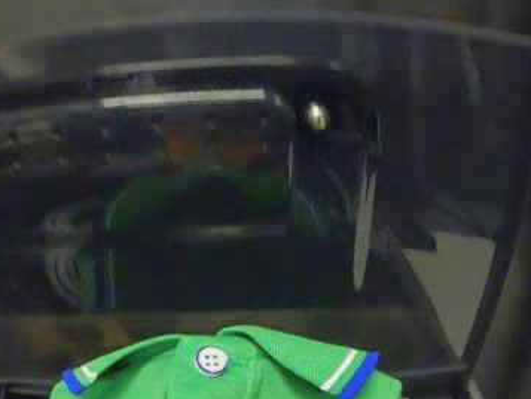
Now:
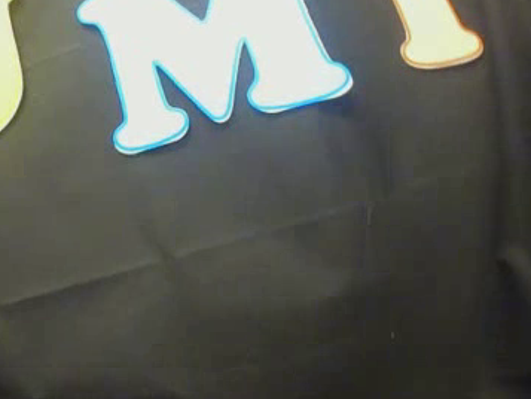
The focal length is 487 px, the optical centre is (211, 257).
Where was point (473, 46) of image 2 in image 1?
out of view
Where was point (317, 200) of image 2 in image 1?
[294, 6]
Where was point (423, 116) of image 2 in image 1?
out of view
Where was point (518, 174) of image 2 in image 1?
[492, 35]
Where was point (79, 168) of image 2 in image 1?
out of view
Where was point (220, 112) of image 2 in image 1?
out of view
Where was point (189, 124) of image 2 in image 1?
out of view
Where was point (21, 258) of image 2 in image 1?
out of view
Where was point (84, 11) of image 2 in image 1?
out of view
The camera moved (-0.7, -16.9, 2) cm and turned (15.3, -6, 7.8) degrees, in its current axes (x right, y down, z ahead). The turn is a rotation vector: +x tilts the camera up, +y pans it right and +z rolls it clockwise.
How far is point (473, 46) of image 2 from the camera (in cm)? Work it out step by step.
Same point in image 1: out of view, so can't triangulate
Depth ≈ 64.9 cm
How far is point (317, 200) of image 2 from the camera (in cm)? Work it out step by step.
Same point in image 1: (294, 6)
Lens distortion: too large to triangulate
Depth ≈ 67.2 cm
